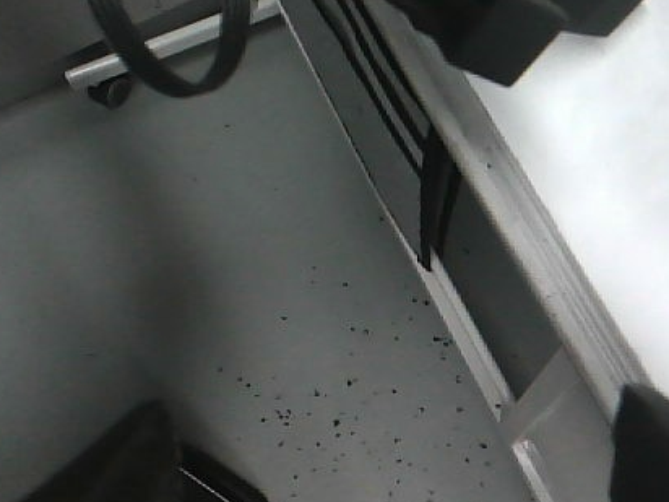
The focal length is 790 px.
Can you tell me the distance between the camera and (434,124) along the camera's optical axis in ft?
1.00

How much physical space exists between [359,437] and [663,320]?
0.86m

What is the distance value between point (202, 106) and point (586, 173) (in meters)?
1.07

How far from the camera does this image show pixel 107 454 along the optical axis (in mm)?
97

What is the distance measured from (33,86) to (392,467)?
2.653 ft

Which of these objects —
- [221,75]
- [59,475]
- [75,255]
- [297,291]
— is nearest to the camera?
[59,475]

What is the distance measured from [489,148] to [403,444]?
0.82 meters

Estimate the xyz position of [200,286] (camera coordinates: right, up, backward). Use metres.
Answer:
(-0.196, -0.052, -1.189)

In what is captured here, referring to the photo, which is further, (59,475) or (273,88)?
(273,88)

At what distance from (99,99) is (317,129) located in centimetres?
35.1

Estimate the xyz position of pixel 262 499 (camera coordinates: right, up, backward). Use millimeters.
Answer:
(-93, -324, -1060)

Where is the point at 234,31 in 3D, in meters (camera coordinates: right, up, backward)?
(-0.029, 0.064, -0.233)

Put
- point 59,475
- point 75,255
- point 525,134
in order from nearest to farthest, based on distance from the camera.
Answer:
point 59,475
point 525,134
point 75,255

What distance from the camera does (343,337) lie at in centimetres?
111.8

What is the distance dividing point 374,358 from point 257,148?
14.90 inches

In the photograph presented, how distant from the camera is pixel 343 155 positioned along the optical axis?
3.950ft

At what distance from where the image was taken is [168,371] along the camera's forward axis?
1.15m

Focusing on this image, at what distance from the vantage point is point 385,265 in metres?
1.13

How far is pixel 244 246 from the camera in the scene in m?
1.20

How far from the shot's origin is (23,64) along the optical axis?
48.48 inches

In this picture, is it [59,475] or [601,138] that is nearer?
[59,475]

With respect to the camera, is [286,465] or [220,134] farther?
[220,134]

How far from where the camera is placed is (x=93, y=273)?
1226 millimetres
